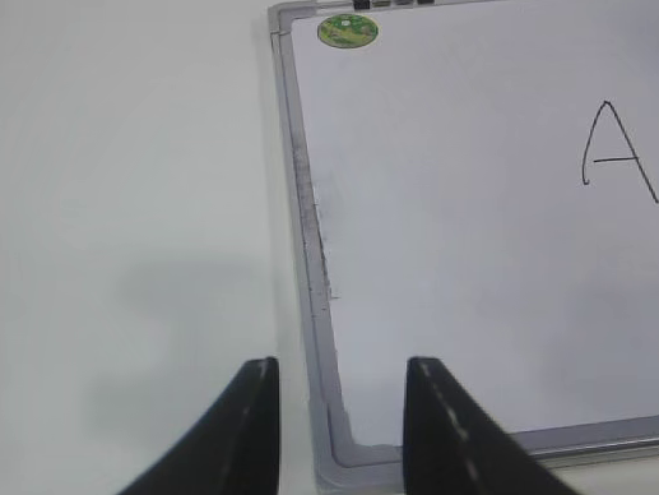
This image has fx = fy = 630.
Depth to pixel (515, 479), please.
~3.1 inches

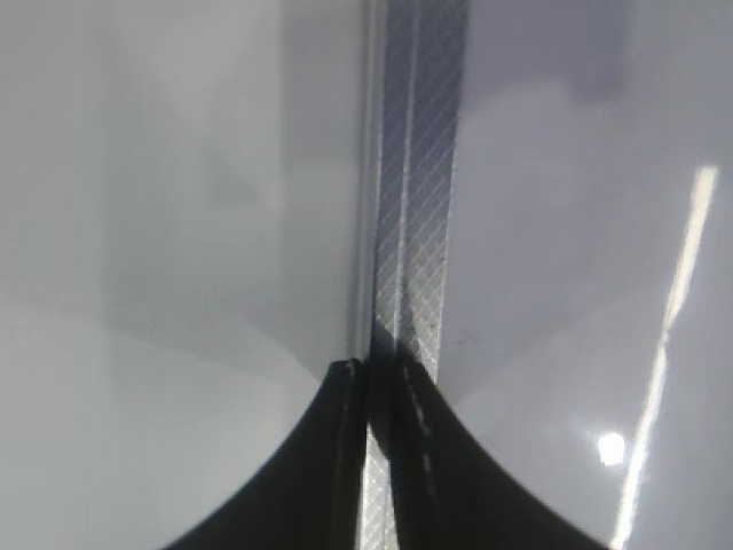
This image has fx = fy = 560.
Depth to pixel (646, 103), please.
~5.1 inches

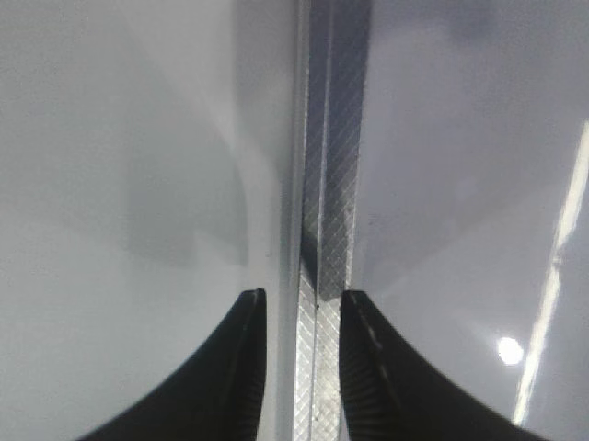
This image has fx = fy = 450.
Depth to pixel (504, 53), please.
~5.4 inches

